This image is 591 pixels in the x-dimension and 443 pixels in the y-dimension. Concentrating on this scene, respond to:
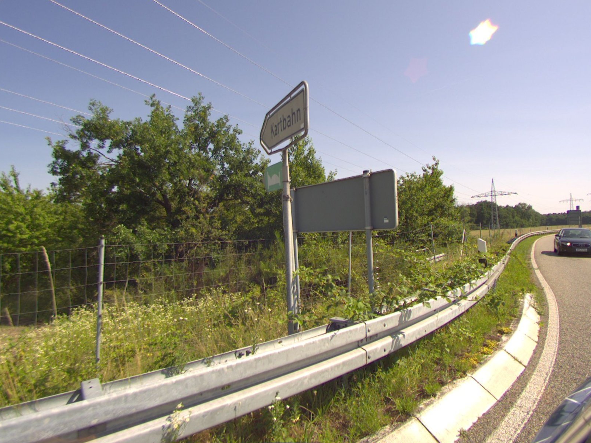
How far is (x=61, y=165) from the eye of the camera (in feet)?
41.8

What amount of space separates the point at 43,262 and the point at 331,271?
1429cm

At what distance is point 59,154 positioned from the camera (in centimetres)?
1247

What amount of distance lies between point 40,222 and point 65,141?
19.0 feet

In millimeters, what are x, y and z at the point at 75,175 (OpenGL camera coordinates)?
(-8361, 1683, -13646)

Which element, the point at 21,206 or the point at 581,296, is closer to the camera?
the point at 581,296

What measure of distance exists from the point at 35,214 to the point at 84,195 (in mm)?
8035

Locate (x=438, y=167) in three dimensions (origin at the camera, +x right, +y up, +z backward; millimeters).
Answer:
(8146, 2949, -21186)

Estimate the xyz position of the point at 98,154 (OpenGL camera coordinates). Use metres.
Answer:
(-6.99, 2.31, -12.79)

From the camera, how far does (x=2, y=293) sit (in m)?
17.0

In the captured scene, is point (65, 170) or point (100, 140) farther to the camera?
point (100, 140)

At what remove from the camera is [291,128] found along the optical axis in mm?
3270

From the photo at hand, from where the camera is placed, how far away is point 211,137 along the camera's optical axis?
15.6m

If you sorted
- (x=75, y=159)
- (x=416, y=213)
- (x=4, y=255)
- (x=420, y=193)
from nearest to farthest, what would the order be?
(x=75, y=159), (x=4, y=255), (x=420, y=193), (x=416, y=213)

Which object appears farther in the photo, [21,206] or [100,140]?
[21,206]

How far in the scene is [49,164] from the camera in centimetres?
1258

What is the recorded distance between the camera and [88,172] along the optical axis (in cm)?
1460

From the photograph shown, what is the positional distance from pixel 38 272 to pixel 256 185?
11.7m

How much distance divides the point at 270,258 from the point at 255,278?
143 centimetres

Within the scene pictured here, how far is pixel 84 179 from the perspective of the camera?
12.6 m

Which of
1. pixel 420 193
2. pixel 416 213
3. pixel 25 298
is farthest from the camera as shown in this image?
pixel 416 213

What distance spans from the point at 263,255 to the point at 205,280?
196cm

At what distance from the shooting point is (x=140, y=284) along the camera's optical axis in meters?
9.94
